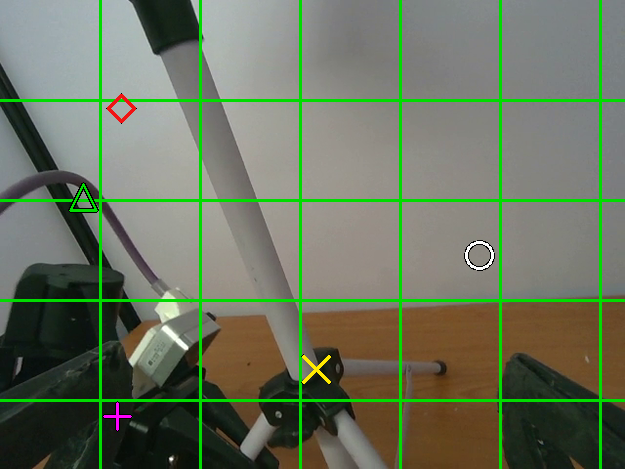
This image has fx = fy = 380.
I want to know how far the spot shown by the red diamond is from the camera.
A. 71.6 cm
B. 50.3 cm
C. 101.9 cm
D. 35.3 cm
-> A. 71.6 cm
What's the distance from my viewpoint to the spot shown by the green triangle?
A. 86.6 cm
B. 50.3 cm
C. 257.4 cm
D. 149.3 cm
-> A. 86.6 cm
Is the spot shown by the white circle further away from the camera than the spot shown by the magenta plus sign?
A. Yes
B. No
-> A. Yes
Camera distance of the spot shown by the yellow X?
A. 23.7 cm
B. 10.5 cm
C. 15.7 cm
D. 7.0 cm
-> A. 23.7 cm
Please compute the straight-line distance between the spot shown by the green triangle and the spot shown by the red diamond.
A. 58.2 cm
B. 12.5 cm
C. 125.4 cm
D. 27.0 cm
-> D. 27.0 cm
